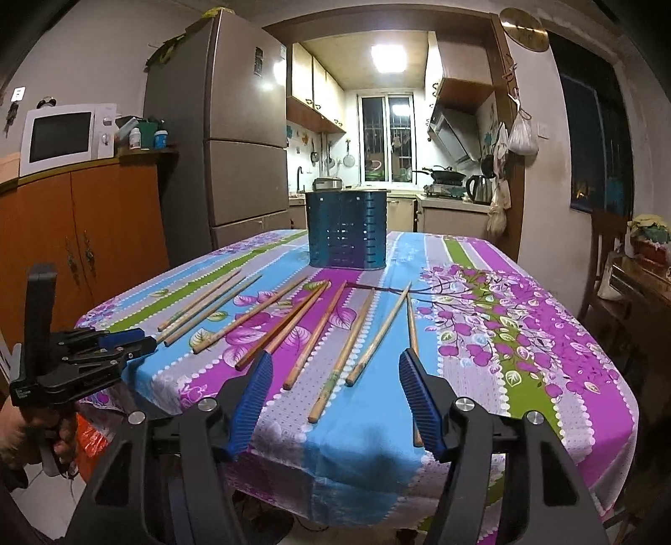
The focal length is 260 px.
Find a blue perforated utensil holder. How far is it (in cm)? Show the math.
Position in the image: (345, 228)
Edge pixels: (308, 230), (386, 230)
Apparent size = 386 − 308 = 78 px
Physical size ≈ 14.4 cm
Distance from the camera = focal length × physical size / apparent size = 260 × 14.4 / 78 = 48.0 cm
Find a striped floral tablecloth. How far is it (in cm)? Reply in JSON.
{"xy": [503, 335], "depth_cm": 23.3}
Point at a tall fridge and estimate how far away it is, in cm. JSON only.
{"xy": [243, 146], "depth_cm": 94.4}
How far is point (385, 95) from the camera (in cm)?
284.0
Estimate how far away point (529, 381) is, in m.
0.164
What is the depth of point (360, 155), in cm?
326.9
